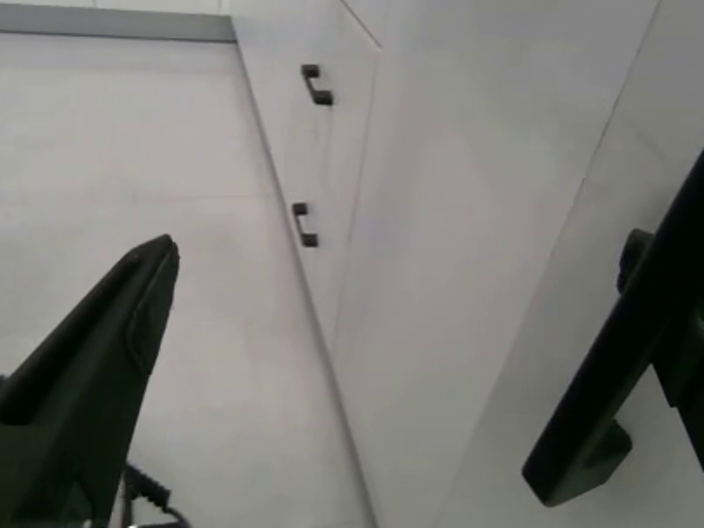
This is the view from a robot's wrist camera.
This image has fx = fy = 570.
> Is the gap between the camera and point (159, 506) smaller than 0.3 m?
No.
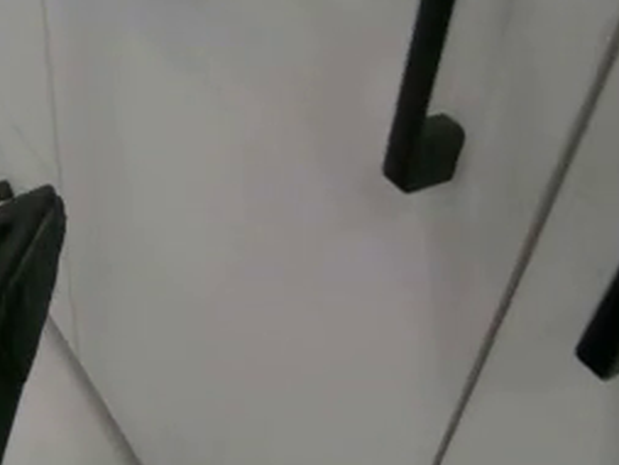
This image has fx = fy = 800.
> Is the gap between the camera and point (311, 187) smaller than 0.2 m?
No.
